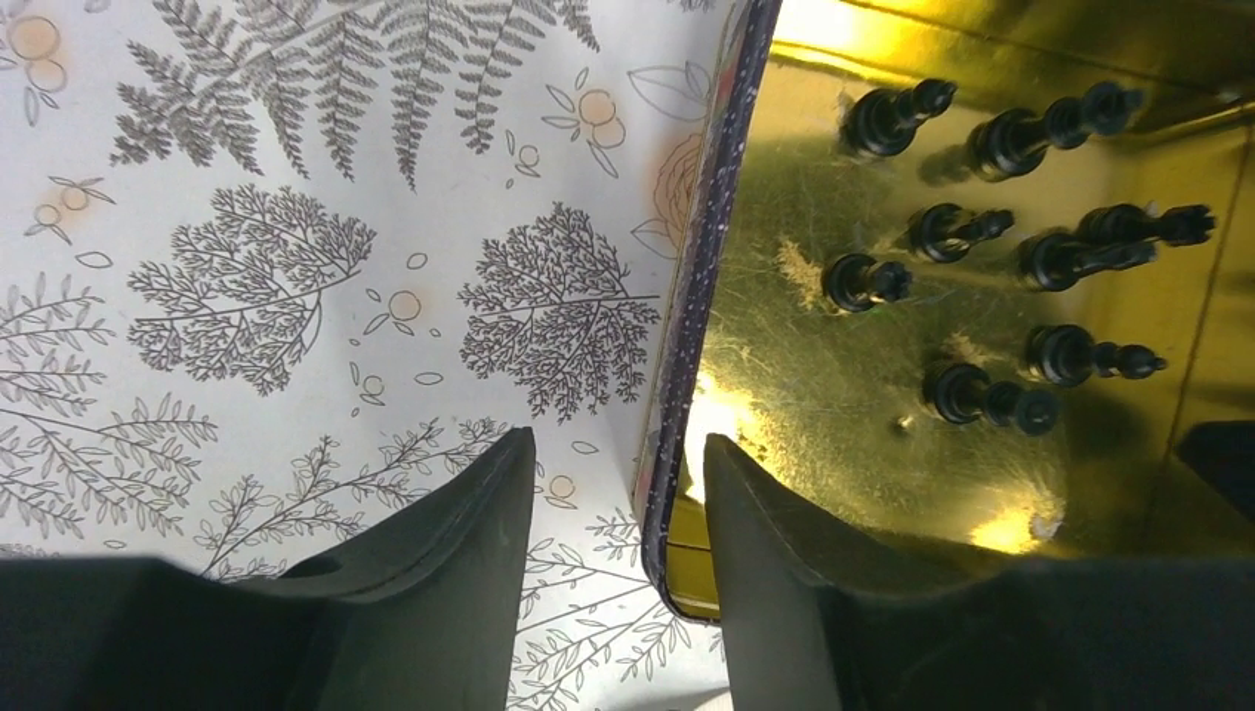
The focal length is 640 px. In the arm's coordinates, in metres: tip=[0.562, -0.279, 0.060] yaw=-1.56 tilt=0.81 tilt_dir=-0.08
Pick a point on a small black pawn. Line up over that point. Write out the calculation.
Small black pawn: pixel (865, 282)
Where the gripper would land: (609, 414)
Gap right in the image: about 0.072 m
Gap up in the image: about 0.040 m
Image right, in the arm's axes = (cos(yaw), sin(yaw)) = (cos(-1.56), sin(-1.56)) = (0.011, -1.000)
Image up, in the arm's axes = (-sin(yaw), cos(yaw)) = (1.000, 0.011)
Move = gap right * image right + gap up * image up = 0.072 * (0.011, -1.000) + 0.040 * (1.000, 0.011) = (0.041, -0.072) m
Goal = tip + move = (0.562, -0.279) + (0.041, -0.072) = (0.603, -0.351) m
Length of the move = sqrt(0.041^2 + (-0.072)^2) = 0.083 m
Already lined up (within 0.02 m)? 0.083 >= 0.02, so no
